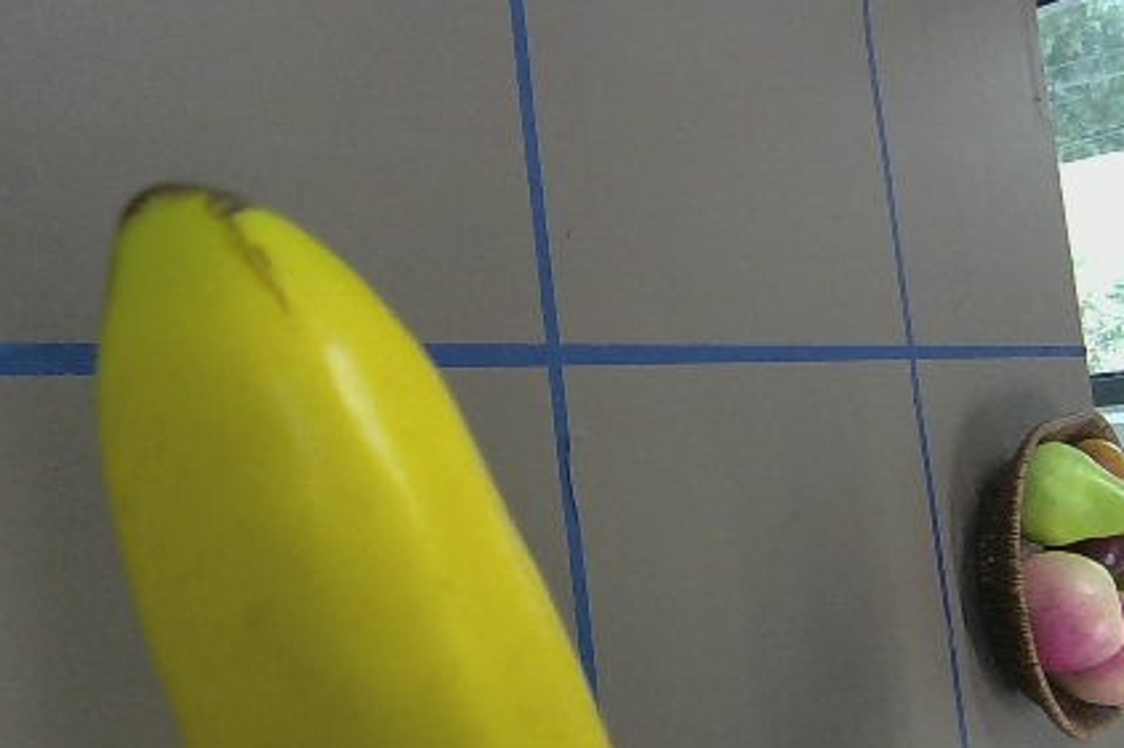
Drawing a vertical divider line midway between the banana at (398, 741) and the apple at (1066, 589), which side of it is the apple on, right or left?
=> right
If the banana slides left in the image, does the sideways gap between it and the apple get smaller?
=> no
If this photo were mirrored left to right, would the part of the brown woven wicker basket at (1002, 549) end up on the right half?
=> no
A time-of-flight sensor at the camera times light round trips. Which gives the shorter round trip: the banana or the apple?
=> the banana
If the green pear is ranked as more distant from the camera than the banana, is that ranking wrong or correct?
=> correct
